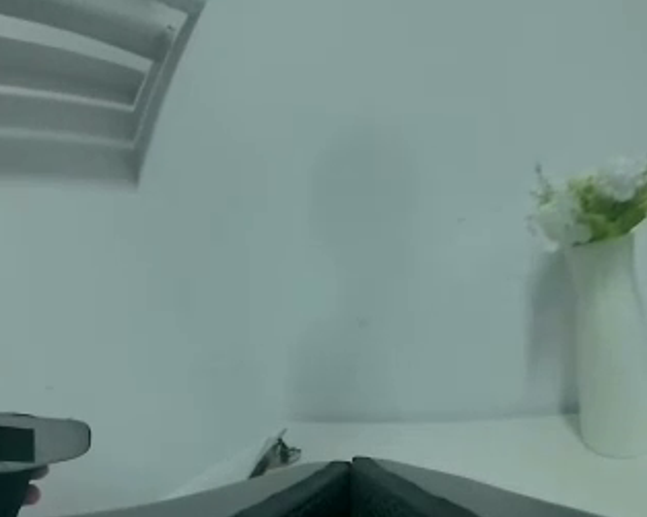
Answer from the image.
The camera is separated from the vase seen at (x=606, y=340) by 23 cm.
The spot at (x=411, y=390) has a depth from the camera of 48 cm.
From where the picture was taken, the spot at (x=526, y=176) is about 38 cm away.
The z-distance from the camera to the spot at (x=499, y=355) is 40 cm.
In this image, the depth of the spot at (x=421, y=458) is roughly 36 cm.
